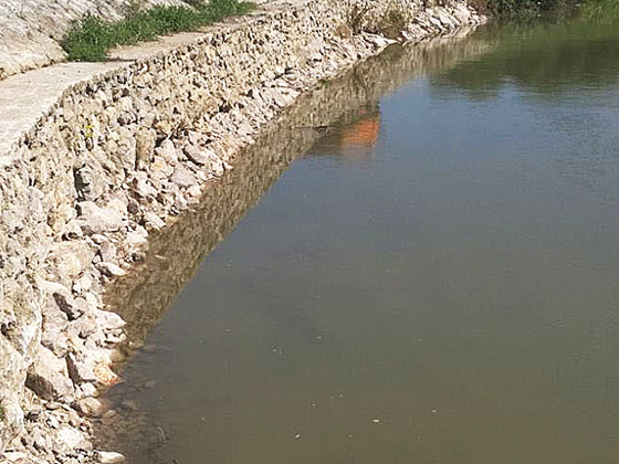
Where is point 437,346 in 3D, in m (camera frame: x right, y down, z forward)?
(1.05, 0.94, 8.80)

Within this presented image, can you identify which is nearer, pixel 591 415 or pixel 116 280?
pixel 591 415

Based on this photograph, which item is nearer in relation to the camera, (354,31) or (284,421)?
(284,421)

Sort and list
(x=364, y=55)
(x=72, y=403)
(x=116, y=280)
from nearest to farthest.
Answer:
(x=72, y=403) → (x=116, y=280) → (x=364, y=55)

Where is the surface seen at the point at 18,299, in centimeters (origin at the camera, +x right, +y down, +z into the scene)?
(-220, 51, 776)

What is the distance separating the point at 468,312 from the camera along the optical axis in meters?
9.51

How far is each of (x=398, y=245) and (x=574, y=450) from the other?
4388 mm

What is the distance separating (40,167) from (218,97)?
7909 millimetres

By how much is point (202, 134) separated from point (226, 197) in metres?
2.18

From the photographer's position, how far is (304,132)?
17.5 m

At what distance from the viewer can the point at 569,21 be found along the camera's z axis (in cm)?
3411

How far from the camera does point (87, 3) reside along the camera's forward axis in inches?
650

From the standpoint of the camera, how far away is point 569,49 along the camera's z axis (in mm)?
27727

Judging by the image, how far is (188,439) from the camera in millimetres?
7323

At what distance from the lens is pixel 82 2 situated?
16.4 metres

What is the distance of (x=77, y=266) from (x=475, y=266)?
398cm

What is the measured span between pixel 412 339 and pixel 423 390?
0.93 m

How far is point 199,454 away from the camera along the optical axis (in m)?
7.11

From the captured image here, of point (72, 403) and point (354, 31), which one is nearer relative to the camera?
point (72, 403)

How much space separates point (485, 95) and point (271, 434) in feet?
48.3

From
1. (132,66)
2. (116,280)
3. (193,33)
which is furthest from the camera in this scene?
(193,33)

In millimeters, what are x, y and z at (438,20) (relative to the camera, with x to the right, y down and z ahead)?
(3950, -6502, 31656)

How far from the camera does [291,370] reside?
330 inches
